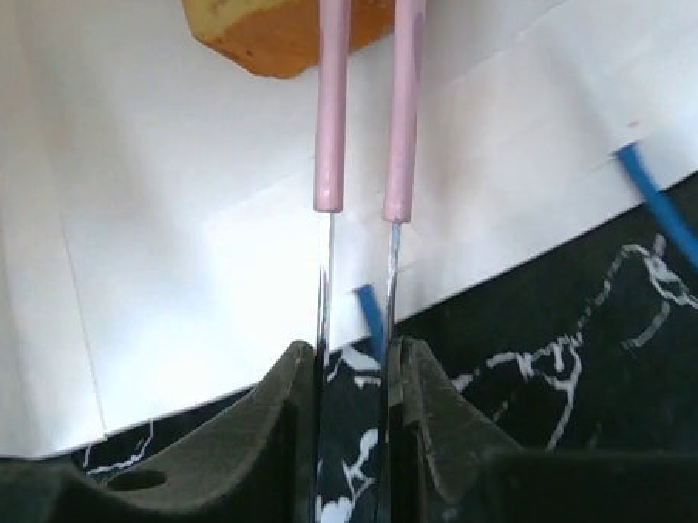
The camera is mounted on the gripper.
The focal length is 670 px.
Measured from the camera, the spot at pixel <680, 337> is 0.140 metres away.
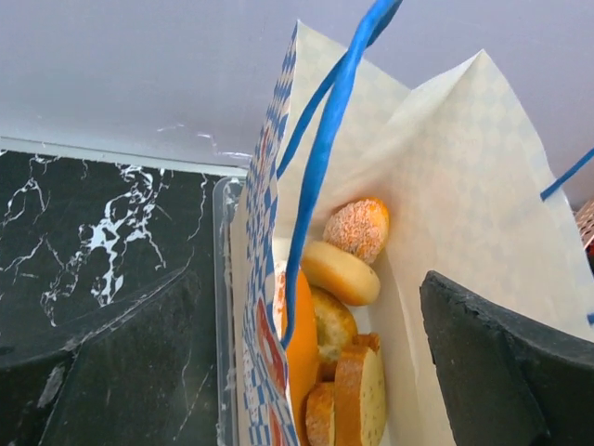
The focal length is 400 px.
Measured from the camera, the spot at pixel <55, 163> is 0.446 metres away.
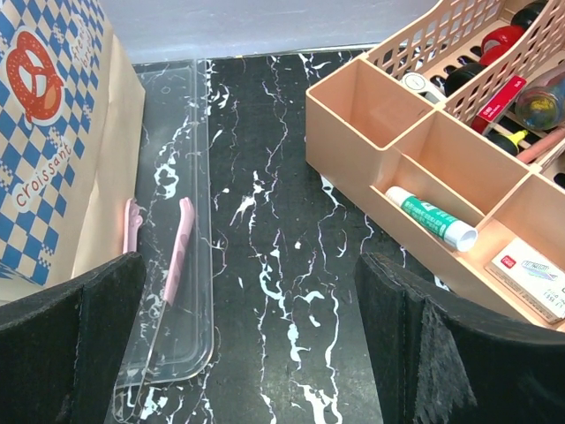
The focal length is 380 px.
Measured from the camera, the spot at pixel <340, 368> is 0.288 metres away.
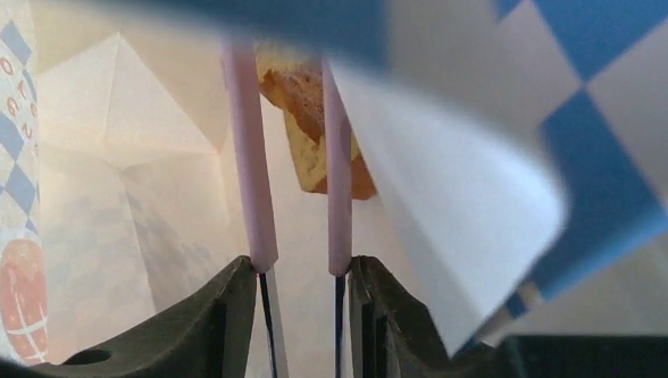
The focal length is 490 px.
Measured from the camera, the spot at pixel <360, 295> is 0.109 metres away.
